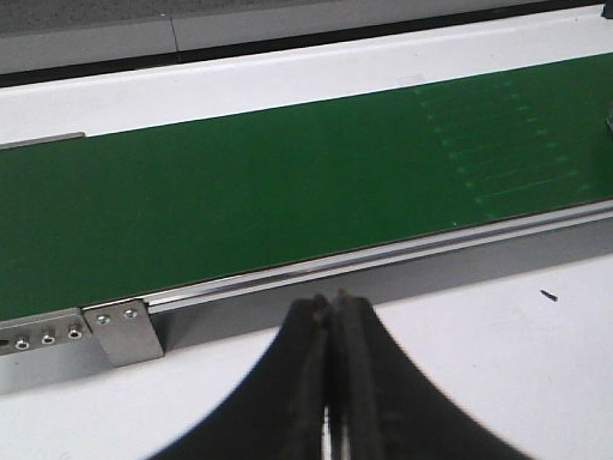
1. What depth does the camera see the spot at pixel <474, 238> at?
38.3 centimeters
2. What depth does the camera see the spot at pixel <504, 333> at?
40.5 centimeters
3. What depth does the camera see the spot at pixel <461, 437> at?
7.1 centimeters
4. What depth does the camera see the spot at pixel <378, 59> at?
60.7 centimeters
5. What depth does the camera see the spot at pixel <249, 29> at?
60.3 centimeters
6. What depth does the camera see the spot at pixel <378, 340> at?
9.9 centimeters
